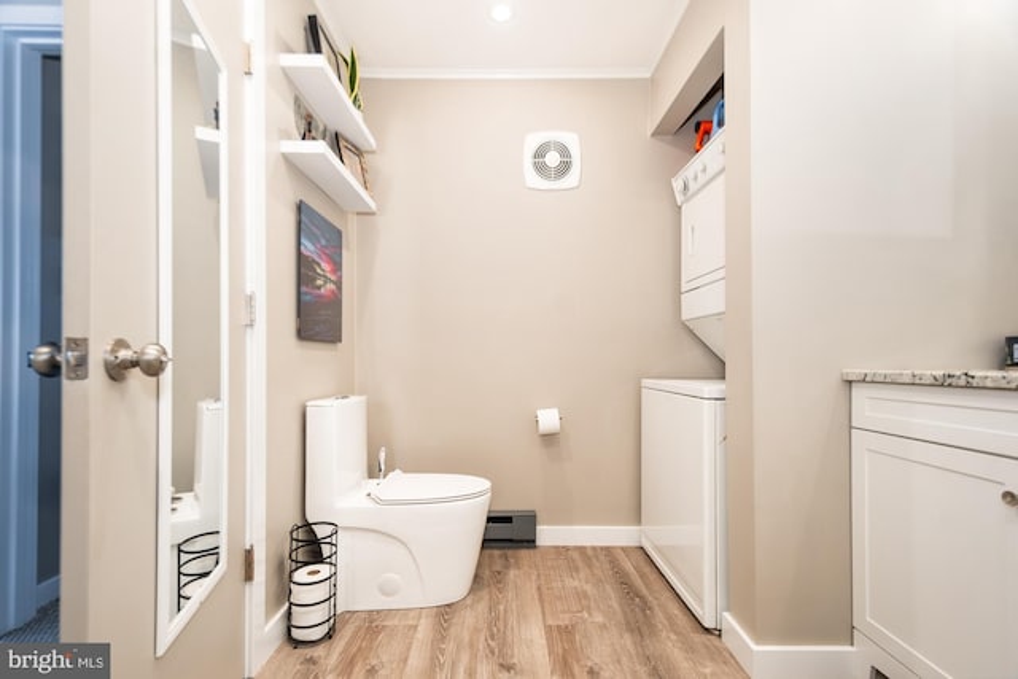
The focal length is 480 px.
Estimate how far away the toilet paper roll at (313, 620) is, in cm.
161.8
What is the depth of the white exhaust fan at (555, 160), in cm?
254.5
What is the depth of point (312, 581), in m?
1.636
